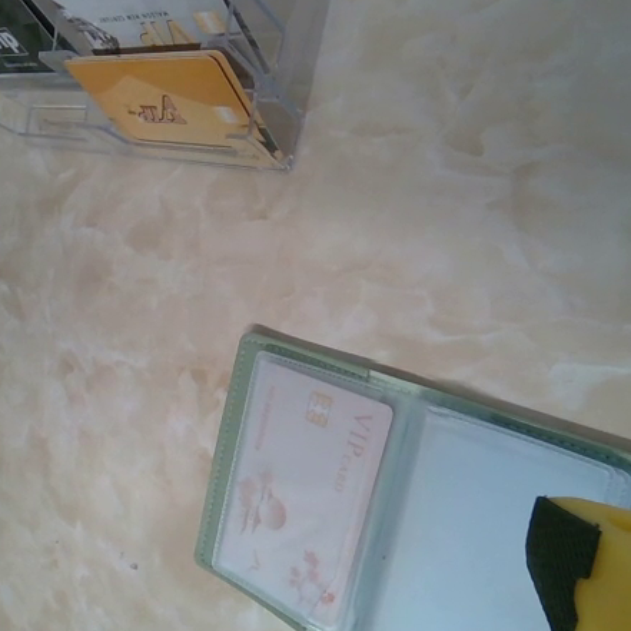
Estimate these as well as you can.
Determine whether the whitish-pink VIP card near (311, 494) is within 20 cm of the end-effector fingertips. Answer yes or no. -> yes
